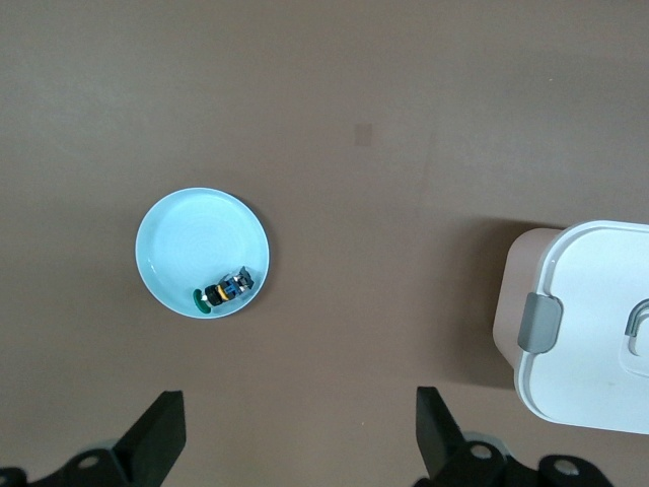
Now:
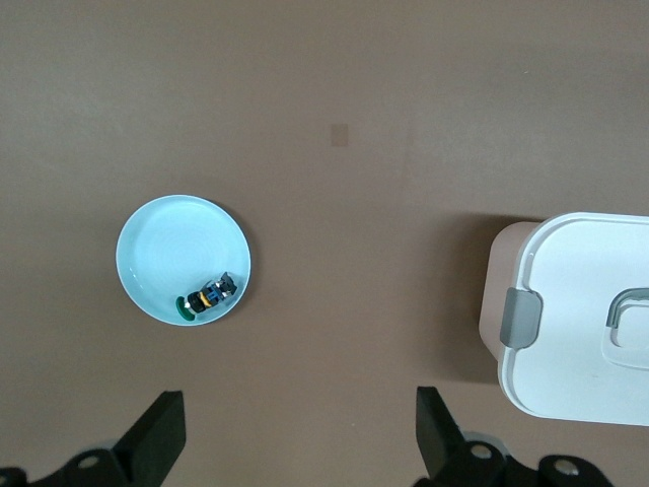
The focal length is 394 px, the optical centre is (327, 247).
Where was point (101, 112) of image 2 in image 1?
[127, 102]
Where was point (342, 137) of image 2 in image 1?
[365, 137]
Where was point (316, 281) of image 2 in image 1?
[333, 279]
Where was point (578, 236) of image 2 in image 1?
[601, 244]
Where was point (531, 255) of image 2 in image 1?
[553, 261]
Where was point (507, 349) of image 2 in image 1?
[525, 353]
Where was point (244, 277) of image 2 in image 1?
[262, 272]
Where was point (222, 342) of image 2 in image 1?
[236, 336]
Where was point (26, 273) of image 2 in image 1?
[45, 259]
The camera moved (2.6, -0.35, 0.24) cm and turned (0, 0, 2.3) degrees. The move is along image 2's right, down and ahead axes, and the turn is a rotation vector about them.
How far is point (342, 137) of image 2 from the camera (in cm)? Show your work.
Match in image 1: (365, 137)
Lens distortion: small
With the camera's turn undone = (365, 137) rotated by (0, 0, -2.3) degrees = (361, 136)
Shift in x = 361 − 342 = 19 px
Pixels from centre = 361 − 327 = 34 px
Depth = (focal length × move right − pixels from centre × move ahead) ÷ shift = (394 × 2.6 − 34 × 0.24) ÷ 19 = (1024.4 − 8.16) ÷ 19 = 1016.24 ÷ 19 = 53.5 cm
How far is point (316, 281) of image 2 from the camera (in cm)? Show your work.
Match in image 1: (333, 279)
Lens distortion: small
With the camera's turn undone = (333, 279) rotated by (0, 0, -2.3) degrees = (334, 279)
Shift in x = 334 − 316 = 18 px
Pixels from centre = 334 − 327 = 7 px
Depth = (focal length × move right − pixels from centre × move ahead) ÷ shift = (394 × 2.6 − 7 × 0.24) ÷ 18 = (1024.4 − 1.68) ÷ 18 = 1022.72 ÷ 18 = 56.8 cm
